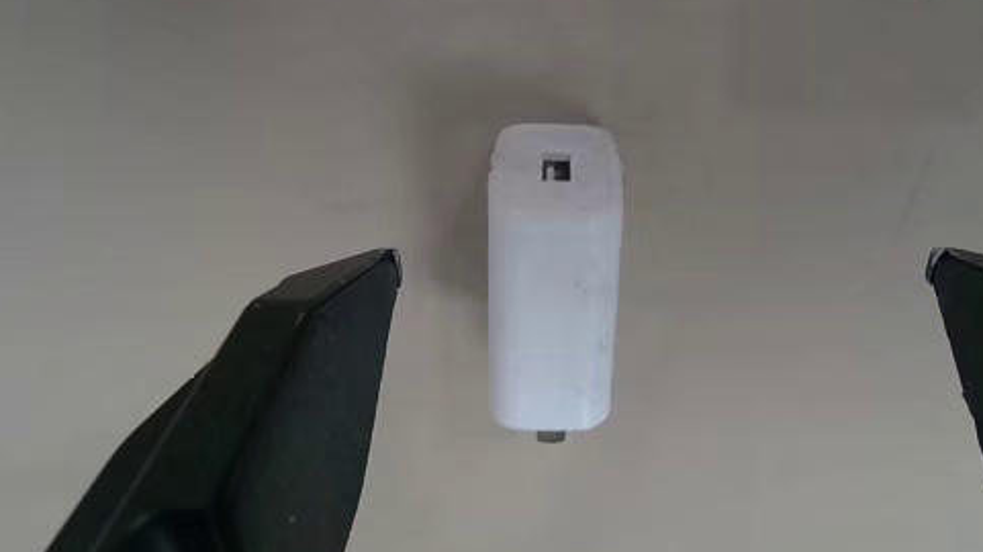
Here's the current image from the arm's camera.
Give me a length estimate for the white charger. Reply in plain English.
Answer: Measured along its longest side, the white charger is about 5.5 cm.
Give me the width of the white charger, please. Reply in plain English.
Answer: In reality, the white charger is 2.1 cm wide.
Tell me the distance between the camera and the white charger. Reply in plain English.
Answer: From the lens, the white charger is about 13.0 cm away.
